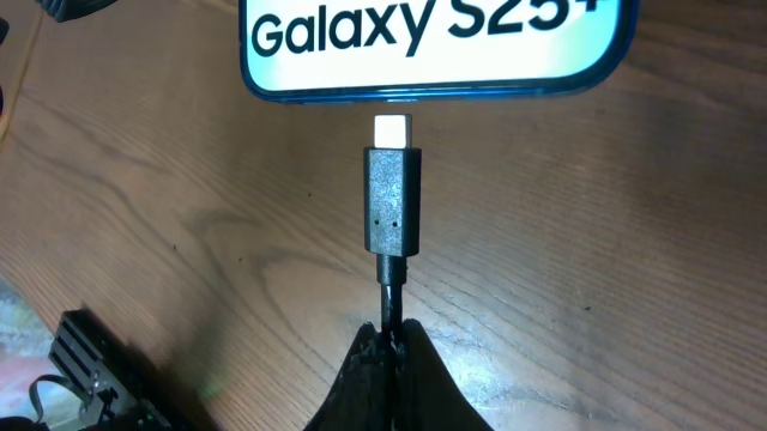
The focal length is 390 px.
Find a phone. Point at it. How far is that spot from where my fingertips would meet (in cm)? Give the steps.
Where the fingertips would meet: pixel (378, 356), depth ~ 9.5 cm
Phone: pixel (342, 52), depth ~ 7.9 cm
Forward = object depth - fingertip depth = 7.9 - 9.5 = -1.6 cm
Right of the fingertips ~ -0.7 cm
Down from the fingertips ~ -6.8 cm
Straight-line distance = sqrt(forward**2 + right**2 + down**2) = sqrt((-1.6)**2 + (-0.7)**2 + (-6.8)**2) = 7.0 cm
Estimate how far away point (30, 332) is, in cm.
77.7
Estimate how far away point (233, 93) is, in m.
0.390
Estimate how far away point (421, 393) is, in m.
0.063
